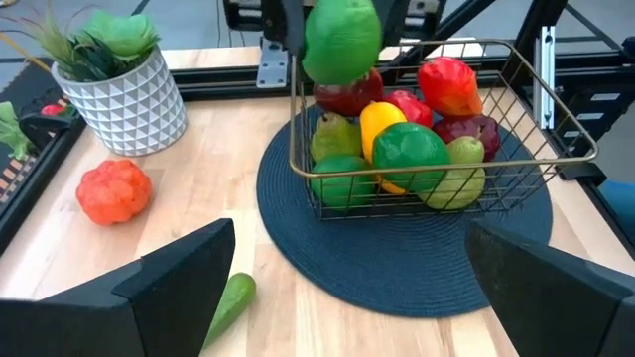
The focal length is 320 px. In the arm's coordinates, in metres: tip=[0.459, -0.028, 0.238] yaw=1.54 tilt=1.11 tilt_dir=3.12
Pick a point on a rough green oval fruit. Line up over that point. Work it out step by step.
Rough green oval fruit: pixel (342, 41)
Where the gripper would land: below the picture
Offset right in the picture ≈ 0.004 m
Offset up in the picture ≈ 0.127 m
Picture right, in the arm's axes = (cos(yaw), sin(yaw)) = (cos(1.54), sin(1.54)) = (0.031, 1.000)
Picture up, in the arm's axes = (-sin(yaw), cos(yaw)) = (-1.000, 0.031)
Move = offset right · picture right + offset up · picture up = 0.004 · (0.031, 1.000) + 0.127 · (-1.000, 0.031) = (-0.127, 0.008) m
New position = tip + move = (0.459, -0.028) + (-0.127, 0.008) = (0.332, -0.020) m
Distance to move = √((-0.127)² + 0.008²) = 0.127 m
Lined up before moving (within 0.02 m)? 0.127 ≥ 0.02, so no
